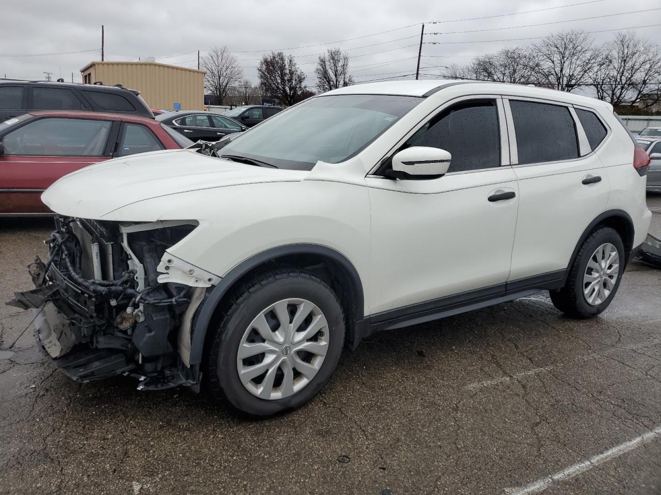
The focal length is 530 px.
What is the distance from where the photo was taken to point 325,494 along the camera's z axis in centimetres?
227

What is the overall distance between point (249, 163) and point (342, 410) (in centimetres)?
151

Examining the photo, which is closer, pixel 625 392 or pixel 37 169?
pixel 625 392

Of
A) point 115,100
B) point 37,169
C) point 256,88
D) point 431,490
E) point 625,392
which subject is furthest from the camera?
point 256,88

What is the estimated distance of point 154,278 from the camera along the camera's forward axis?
244cm

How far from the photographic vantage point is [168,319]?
242cm

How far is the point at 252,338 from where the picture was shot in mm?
2615

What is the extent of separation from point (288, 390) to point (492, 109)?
225 centimetres

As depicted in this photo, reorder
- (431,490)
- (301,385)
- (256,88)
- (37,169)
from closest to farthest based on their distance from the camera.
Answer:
(431,490), (301,385), (37,169), (256,88)

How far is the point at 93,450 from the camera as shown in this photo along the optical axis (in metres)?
2.44

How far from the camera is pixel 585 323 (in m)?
4.45

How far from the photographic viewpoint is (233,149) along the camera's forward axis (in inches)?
141

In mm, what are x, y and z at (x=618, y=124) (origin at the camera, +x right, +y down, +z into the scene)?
(2361, -1014, 4371)

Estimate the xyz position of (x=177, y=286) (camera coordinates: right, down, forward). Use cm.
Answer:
(-70, 18, 245)

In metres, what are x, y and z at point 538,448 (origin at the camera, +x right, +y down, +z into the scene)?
(1.04, 1.01, 2.67)

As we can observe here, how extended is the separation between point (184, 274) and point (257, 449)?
36.0 inches

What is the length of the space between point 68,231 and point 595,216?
11.9ft

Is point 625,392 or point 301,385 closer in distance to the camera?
point 301,385

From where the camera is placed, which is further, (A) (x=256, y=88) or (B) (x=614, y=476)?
(A) (x=256, y=88)

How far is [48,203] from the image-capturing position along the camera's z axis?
2.86 metres

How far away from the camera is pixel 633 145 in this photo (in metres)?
4.43

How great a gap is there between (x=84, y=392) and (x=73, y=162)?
4.15 meters

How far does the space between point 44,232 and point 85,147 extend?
1174 millimetres
